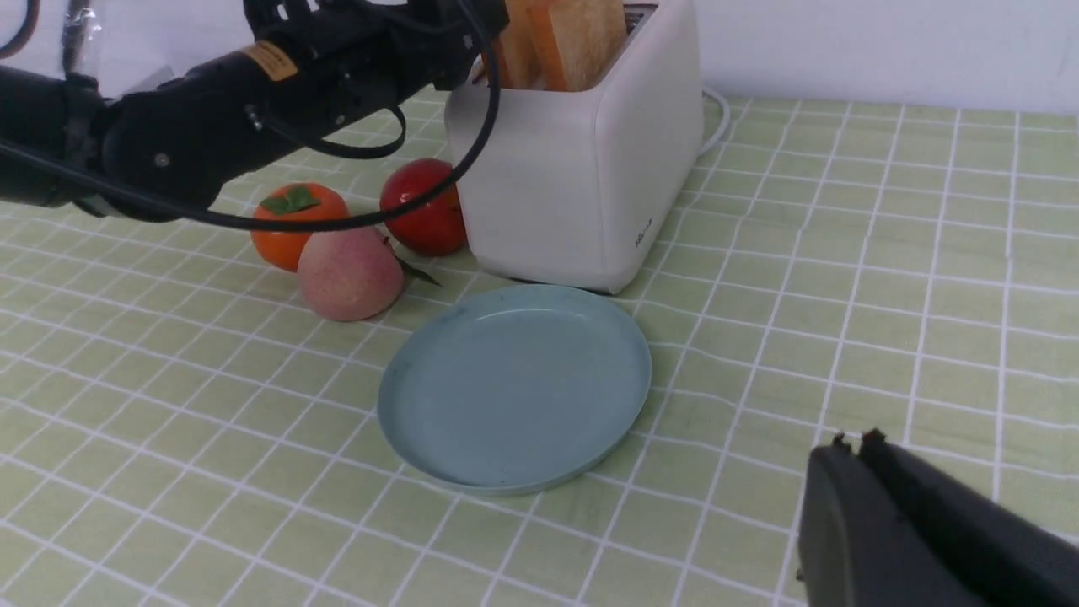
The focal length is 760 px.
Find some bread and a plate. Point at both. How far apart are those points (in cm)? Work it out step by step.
Bread: at (578, 26), depth ≈ 50.1 cm
Plate: at (518, 378), depth ≈ 53.5 cm
Gap across the image ≈ 23.6 cm
Depth gap = 53.5 − 50.1 = 3.4 cm
Straight-line distance = √(gap across the image² + depth gap²) = √(23.6² + 3.4²) = 23.8 cm
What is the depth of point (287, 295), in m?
0.661
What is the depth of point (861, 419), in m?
0.467
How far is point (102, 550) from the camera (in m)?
0.484
